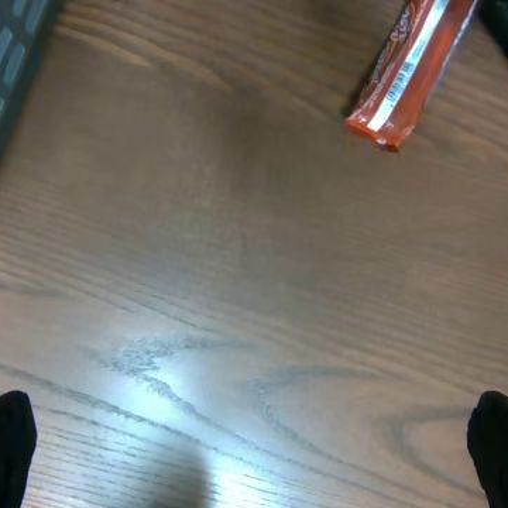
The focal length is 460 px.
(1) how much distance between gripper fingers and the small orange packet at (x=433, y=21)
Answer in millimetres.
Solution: approximately 330 mm
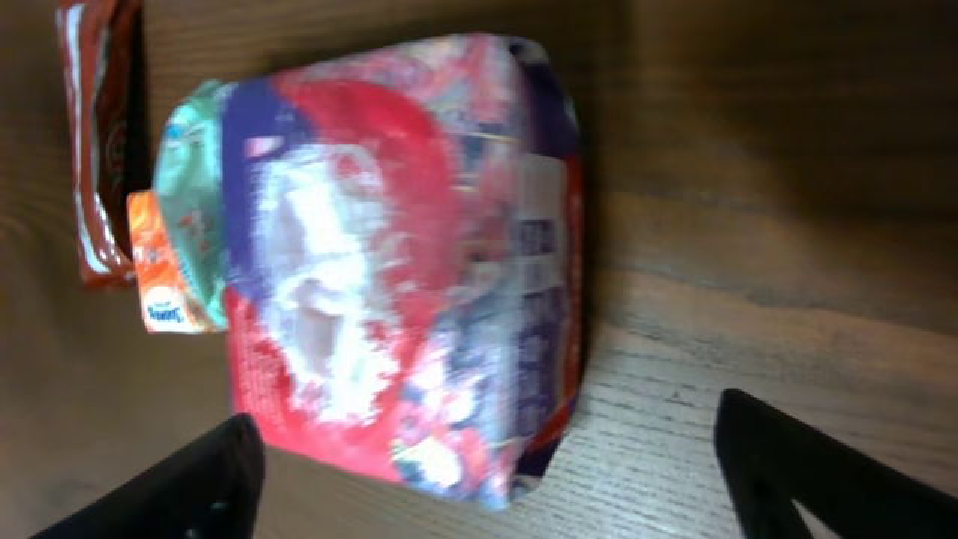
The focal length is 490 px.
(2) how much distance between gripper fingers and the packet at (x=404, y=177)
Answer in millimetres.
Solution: approximately 68 mm
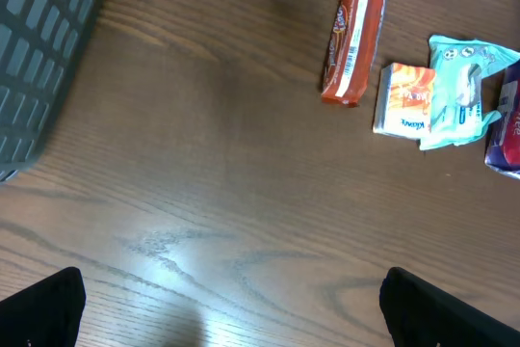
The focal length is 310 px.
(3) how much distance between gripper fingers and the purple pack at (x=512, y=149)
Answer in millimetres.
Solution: approximately 378 mm
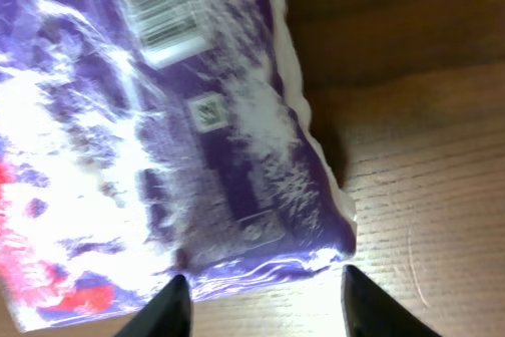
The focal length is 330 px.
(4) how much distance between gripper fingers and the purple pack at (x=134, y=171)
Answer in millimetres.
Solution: approximately 50 mm
